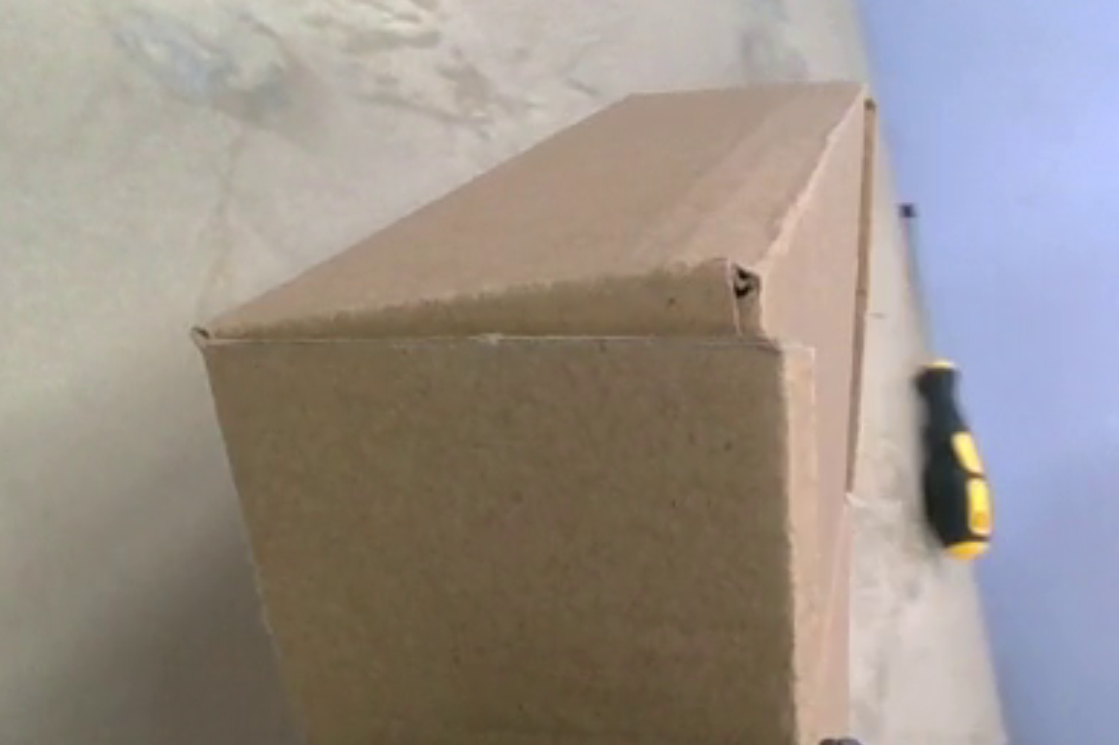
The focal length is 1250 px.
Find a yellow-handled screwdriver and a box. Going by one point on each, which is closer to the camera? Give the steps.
Yellow-handled screwdriver: pixel (958, 500), depth ≈ 61.7 cm
Box: pixel (540, 395), depth ≈ 9.8 cm
Depths: 9.8 < 61.7
Closer to the camera: box
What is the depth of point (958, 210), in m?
0.712
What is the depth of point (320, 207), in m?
0.279
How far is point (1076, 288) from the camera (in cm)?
69.0
